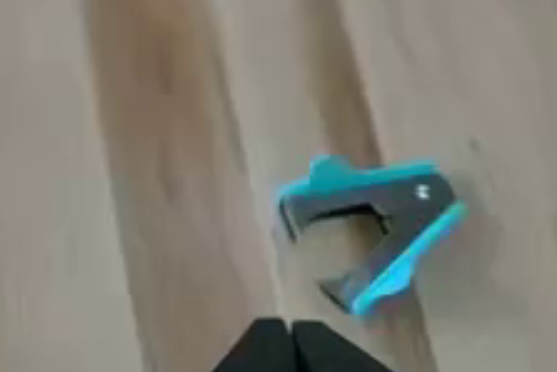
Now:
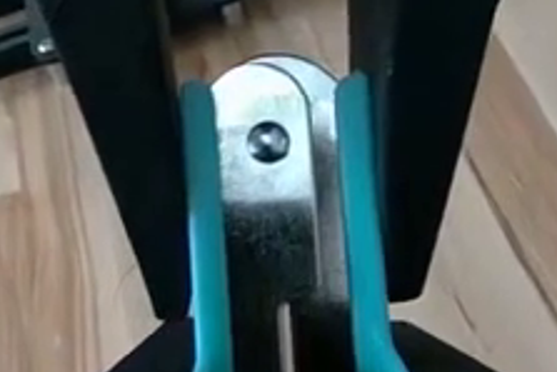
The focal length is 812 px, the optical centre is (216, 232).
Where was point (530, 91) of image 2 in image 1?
out of view
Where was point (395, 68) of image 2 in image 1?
moved
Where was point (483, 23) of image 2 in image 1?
moved
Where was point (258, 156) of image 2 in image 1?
moved
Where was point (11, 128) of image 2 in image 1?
out of view
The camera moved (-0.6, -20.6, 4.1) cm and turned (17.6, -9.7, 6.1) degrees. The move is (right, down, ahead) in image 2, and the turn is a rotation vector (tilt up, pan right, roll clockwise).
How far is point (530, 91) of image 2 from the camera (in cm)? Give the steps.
Match in image 1: out of view, so can't triangulate
Depth ~ 40.4 cm
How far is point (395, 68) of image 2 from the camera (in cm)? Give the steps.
Match in image 1: it moved, so can't triangulate
Depth ~ 8.6 cm
